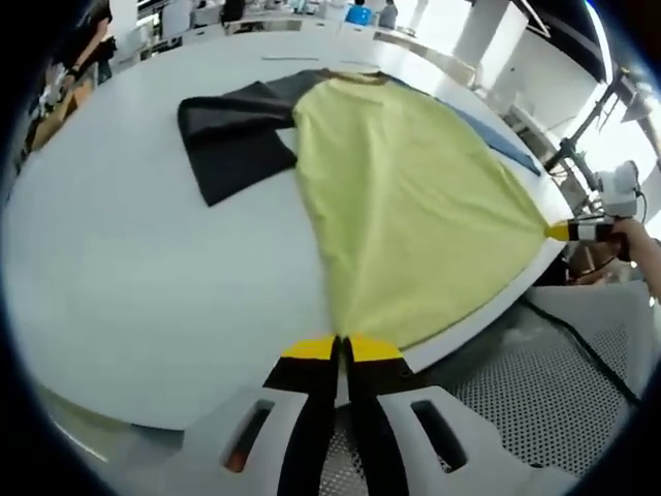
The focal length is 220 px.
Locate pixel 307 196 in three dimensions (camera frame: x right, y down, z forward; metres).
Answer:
(-0.026, -0.039, 0.174)

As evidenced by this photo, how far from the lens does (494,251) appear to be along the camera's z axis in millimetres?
188

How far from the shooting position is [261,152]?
7.49 inches

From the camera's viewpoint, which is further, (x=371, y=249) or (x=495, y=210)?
(x=495, y=210)

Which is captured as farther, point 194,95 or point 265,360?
point 194,95

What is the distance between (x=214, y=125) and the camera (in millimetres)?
186

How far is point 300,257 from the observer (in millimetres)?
149

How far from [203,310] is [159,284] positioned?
44 mm

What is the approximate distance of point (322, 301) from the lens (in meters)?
0.137

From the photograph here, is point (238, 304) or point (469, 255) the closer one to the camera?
point (238, 304)

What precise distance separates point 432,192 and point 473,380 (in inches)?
6.96

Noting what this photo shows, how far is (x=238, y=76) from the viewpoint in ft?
0.908

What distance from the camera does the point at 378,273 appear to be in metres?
0.151

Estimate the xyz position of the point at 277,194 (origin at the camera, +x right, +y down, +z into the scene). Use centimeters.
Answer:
(-5.1, -4.0, 17.1)

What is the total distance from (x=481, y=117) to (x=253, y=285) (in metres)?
0.626

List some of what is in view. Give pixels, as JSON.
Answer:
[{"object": "white table", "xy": [134, 279]}]

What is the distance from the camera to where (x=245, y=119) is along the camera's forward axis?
7.84 inches

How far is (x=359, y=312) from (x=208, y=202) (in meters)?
0.146
